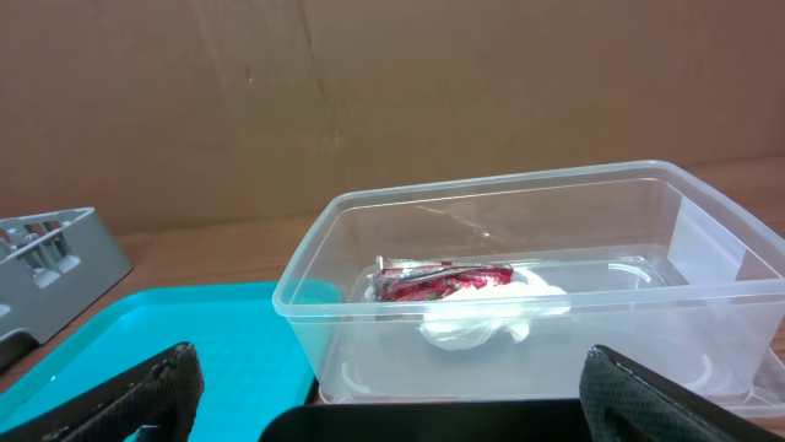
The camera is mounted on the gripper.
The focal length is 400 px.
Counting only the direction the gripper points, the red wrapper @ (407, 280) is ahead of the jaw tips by 22 cm.
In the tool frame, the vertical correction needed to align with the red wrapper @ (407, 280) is 12 cm down.
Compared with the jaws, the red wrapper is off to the right.
